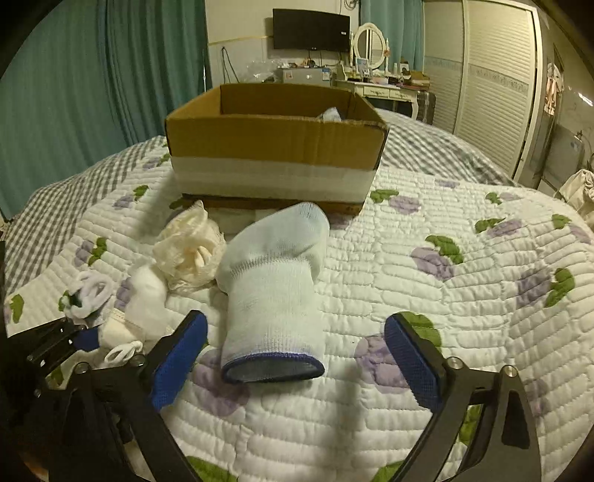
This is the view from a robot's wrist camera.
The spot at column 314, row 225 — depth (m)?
0.153 m

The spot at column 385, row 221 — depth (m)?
0.240 m

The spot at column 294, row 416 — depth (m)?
0.105 m

